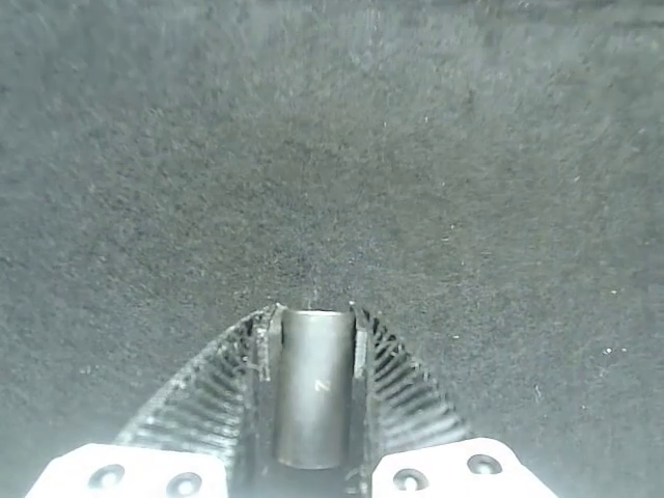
Which sits closer to the camera, the dark sleeve at pixel (313, 385) or pixel (93, 112), in this frame?
Answer: the dark sleeve at pixel (313, 385)
Distance of pixel (27, 57) from the lens?
Answer: approximately 0.154 meters
please estimate depth for pixel (534, 355)
Answer: approximately 0.160 meters
Let me know the depth of pixel (328, 52).
Answer: approximately 0.151 meters
